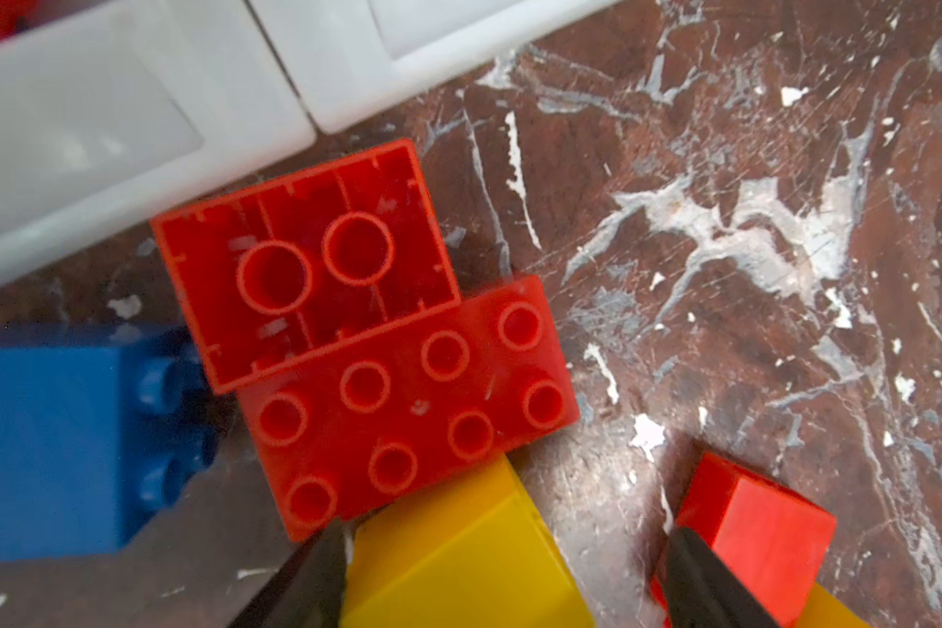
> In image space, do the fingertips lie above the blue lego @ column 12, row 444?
No
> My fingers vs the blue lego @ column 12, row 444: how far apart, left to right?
Left: 7.7 cm
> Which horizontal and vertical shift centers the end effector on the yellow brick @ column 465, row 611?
Left: 0.7 cm, down: 0.5 cm
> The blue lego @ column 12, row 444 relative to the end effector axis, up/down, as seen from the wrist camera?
Up: 3.1 cm
